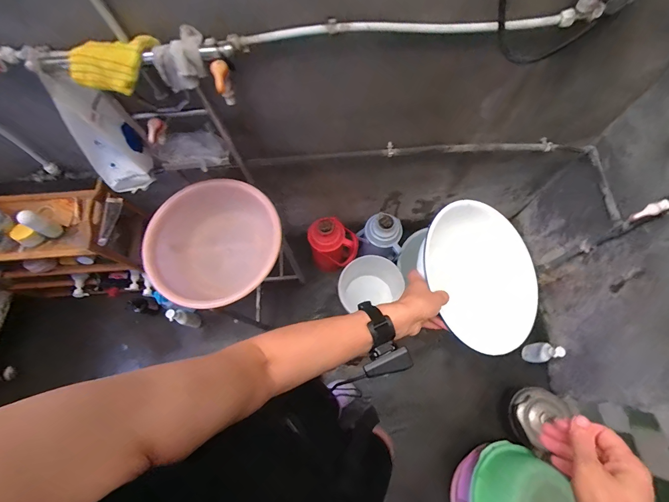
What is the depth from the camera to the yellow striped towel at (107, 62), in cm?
55.4
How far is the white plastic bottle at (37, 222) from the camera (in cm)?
88.2
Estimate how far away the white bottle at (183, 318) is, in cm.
134.4
